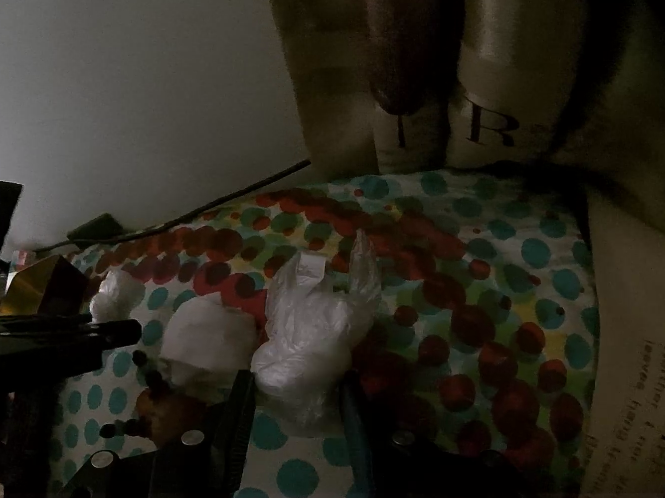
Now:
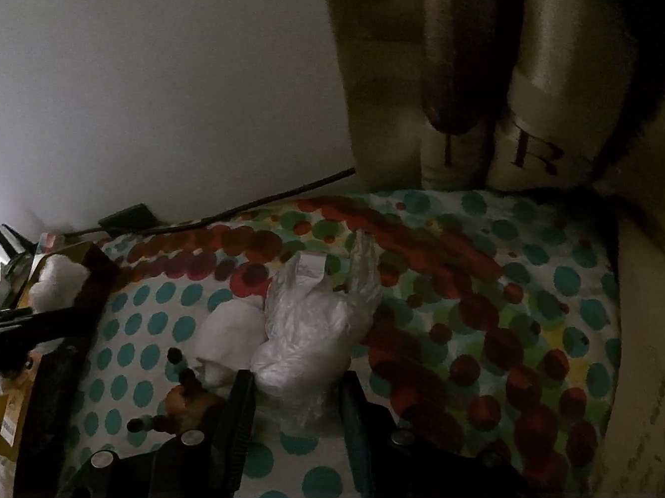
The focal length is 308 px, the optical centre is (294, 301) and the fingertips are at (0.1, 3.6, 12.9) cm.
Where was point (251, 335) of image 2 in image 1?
[212, 332]
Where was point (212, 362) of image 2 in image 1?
[177, 362]
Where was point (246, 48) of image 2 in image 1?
[193, 50]
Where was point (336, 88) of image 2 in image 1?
[284, 82]
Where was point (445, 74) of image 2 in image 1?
[390, 55]
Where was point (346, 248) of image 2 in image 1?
[305, 239]
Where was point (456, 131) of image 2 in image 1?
[406, 111]
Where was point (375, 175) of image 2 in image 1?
[330, 163]
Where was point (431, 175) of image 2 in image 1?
[387, 158]
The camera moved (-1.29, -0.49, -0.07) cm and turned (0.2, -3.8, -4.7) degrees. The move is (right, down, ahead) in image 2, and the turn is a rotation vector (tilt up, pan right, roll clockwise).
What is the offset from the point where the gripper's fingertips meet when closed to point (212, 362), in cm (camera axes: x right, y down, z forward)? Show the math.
Match in image 1: (177, 362)
Lens distortion: too large to triangulate
Estimated depth ≈ 17.2 cm
Right of the camera ≈ -4.8 cm
Down from the camera ≈ 3.5 cm
From the fingertips = (right, down, depth) - fingertips = (-4.8, 3.5, 17.2) - (0.1, 3.6, 12.9) = (-4.9, -0.1, 4.3) cm
Between the fingers? no
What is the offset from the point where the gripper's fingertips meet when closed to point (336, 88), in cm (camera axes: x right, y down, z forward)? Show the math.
Match in image 1: (284, 82)
Lens distortion: too large to triangulate
Estimated depth ≈ 19.6 cm
Right of the camera ≈ 3.2 cm
Down from the camera ≈ -16.6 cm
From the fingertips = (right, down, depth) - fingertips = (3.2, -16.6, 19.6) - (0.1, 3.6, 12.9) = (3.1, -20.2, 6.7) cm
Between the fingers? no
